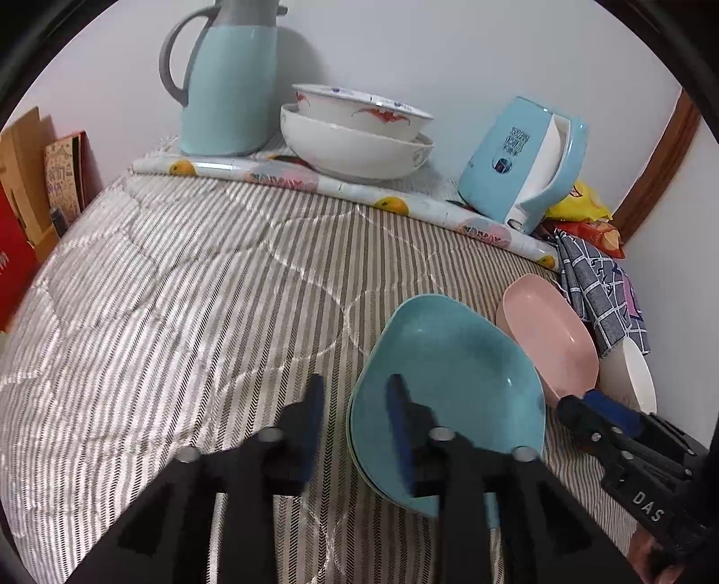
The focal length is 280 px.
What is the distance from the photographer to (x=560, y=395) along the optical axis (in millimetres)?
214

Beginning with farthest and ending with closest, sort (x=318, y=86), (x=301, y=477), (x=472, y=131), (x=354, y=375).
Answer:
(x=472, y=131) > (x=318, y=86) > (x=354, y=375) > (x=301, y=477)

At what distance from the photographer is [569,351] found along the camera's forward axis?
9.78 inches

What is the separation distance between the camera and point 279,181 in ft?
0.856

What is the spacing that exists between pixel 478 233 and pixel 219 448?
1.093ft

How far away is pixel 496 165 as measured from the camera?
301mm

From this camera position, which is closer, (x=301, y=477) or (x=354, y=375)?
(x=301, y=477)

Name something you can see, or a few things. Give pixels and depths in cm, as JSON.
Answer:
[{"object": "teal plate", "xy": [450, 382], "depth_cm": 15.7}]

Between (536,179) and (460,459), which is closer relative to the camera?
(460,459)

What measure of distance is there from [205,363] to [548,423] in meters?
0.282

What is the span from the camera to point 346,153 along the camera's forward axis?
24.2cm

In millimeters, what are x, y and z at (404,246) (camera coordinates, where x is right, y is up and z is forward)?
(49, 66, 268)

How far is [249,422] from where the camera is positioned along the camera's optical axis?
143 millimetres

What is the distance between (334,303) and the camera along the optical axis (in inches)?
8.15

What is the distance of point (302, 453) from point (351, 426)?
54mm

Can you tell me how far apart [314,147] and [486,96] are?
1.064ft

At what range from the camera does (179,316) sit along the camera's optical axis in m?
0.166

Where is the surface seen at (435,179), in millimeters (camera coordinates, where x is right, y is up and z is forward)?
(130, 215, 398)
